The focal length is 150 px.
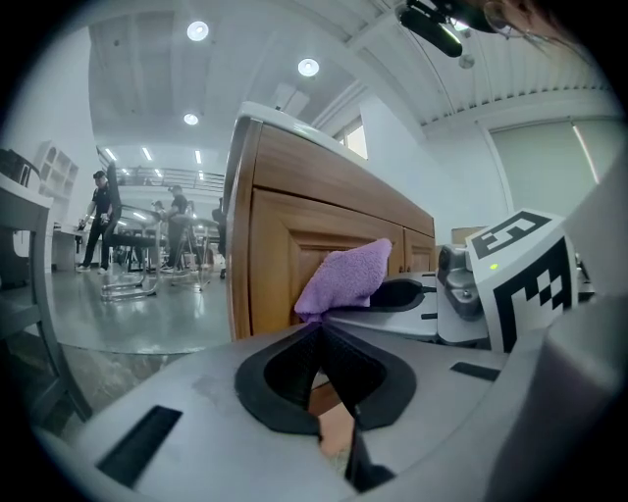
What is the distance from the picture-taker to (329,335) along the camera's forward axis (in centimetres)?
9.3

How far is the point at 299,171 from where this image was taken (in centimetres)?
13.8

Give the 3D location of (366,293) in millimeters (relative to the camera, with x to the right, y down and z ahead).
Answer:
(42, 35, 116)

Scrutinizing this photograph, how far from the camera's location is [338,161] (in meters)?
0.170

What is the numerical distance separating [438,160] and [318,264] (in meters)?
2.945

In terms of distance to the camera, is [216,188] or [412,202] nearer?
[412,202]

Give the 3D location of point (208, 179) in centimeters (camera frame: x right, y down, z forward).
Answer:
(-397.4, -264.0, 450.0)

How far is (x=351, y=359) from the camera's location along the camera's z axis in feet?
0.234

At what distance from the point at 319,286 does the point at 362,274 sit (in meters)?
0.037

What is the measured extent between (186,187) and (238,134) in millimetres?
6387

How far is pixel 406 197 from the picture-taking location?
0.956 ft

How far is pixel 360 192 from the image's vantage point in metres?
0.192

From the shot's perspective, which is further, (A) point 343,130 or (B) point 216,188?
(B) point 216,188

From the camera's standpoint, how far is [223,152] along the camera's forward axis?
14.993ft

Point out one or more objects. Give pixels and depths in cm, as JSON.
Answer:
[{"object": "cloth", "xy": [346, 278], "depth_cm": 11.9}, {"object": "cabinet", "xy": [284, 236], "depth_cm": 13.0}]

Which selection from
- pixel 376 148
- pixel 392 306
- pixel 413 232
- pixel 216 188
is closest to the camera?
pixel 392 306

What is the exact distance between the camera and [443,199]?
1.792 metres

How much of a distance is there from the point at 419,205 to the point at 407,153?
2842mm
